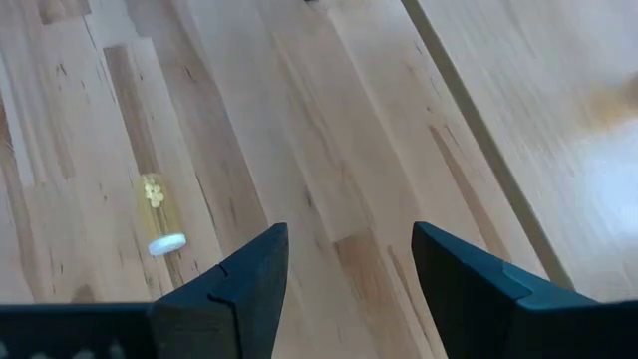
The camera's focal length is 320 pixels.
**Question:** I need to center on the yellow bottle @ column 158, row 215. Shift left or right?
**Answer:** Easy: left.

**Question:** Estimate how much forward motion is left before the fingertips draw level with the yellow bottle @ column 158, row 215. [inches] Roughly is fine.
**Answer:** 6 inches.

